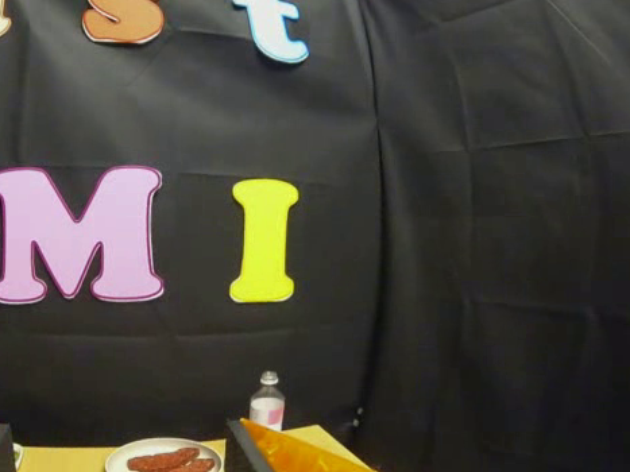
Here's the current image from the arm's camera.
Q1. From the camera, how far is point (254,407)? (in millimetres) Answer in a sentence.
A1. The camera is separated from point (254,407) by 709 mm.

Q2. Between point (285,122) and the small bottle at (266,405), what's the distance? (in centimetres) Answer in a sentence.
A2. distance from point (285,122) to the small bottle at (266,405) is roughly 74.7 cm

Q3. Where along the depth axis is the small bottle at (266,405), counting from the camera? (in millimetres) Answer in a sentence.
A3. The estimated depth of the small bottle at (266,405) from the camera is 703 mm.

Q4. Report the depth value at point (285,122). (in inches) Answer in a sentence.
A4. The distance from the camera to point (285,122) is 42.2 in.

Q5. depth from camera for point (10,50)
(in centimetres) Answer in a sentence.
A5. Seen from the camera, point (10,50) lies at a depth of 68.2 cm.

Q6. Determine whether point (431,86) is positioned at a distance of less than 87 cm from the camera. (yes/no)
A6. no

